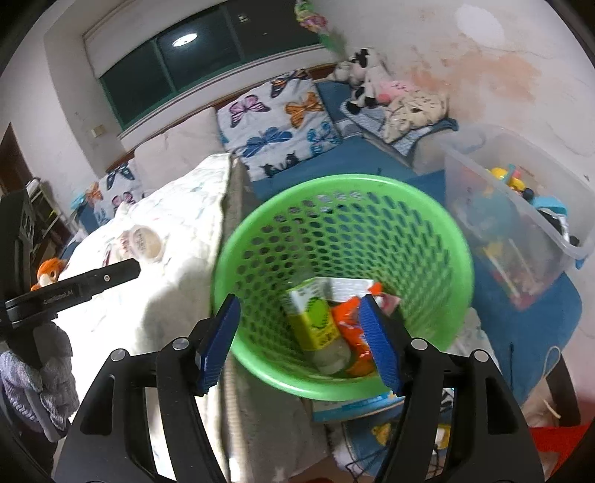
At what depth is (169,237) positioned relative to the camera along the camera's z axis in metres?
0.354

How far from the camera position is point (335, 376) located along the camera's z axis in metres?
0.307

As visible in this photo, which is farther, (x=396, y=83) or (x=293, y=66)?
(x=293, y=66)

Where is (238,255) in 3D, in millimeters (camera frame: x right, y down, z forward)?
(-73, 18, 268)

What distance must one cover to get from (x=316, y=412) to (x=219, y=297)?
276 mm

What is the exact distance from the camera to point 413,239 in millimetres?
281

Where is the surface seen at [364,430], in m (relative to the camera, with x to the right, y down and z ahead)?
(0.123, 0.361, 0.310)

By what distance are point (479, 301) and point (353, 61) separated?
133.0 cm

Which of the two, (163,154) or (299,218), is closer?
(299,218)

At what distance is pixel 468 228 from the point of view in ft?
1.508

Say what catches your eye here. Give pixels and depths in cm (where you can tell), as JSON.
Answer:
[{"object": "yellow-green labelled clear bottle", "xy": [316, 327]}, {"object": "white quilted mattress", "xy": [179, 238], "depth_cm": 34.0}, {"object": "green perforated plastic basket", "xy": [428, 223], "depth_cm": 24.4}]

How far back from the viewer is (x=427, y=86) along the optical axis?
2.322ft

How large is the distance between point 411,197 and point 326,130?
1014 mm

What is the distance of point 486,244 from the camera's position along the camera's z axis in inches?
15.88

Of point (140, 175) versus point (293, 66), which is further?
point (293, 66)

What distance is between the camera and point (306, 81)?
0.998 m

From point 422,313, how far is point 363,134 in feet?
3.800

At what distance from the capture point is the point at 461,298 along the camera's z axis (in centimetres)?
15.8
